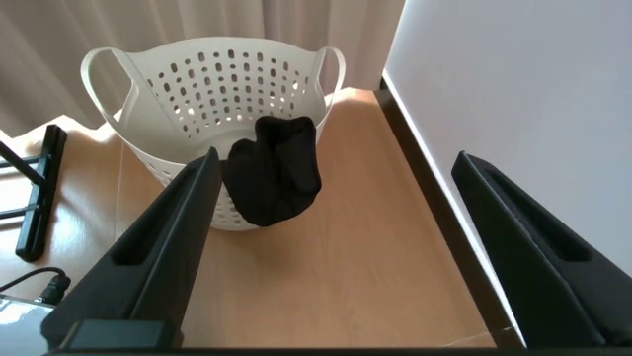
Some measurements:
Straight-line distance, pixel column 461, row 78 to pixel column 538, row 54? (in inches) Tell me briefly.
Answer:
Roughly 7.6in.
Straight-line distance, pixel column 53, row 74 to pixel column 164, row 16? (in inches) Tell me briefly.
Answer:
Roughly 11.8in.
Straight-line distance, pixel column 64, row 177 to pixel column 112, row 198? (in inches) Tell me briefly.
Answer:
Roughly 6.2in.
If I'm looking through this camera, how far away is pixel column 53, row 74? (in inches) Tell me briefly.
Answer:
Roughly 29.5in from the viewpoint.
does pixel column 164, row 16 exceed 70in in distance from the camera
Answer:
No
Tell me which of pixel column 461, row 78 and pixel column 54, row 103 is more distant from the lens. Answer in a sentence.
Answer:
Pixel column 54, row 103 is more distant.
